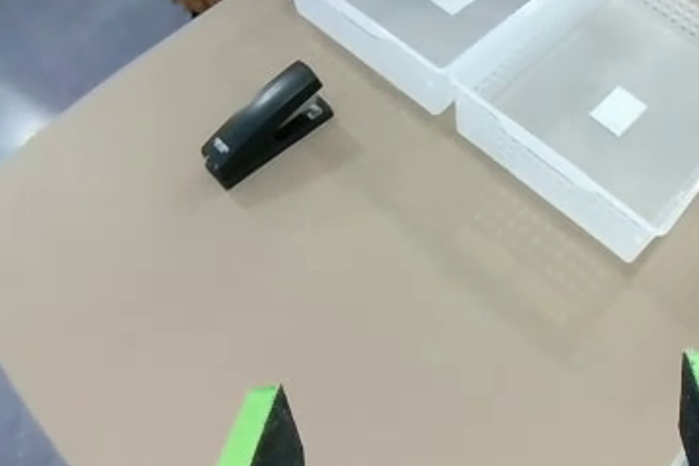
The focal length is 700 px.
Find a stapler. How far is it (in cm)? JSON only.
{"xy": [270, 119], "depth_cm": 56.2}
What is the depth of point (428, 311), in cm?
53.4
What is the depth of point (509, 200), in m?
0.590
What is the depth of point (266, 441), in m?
0.122
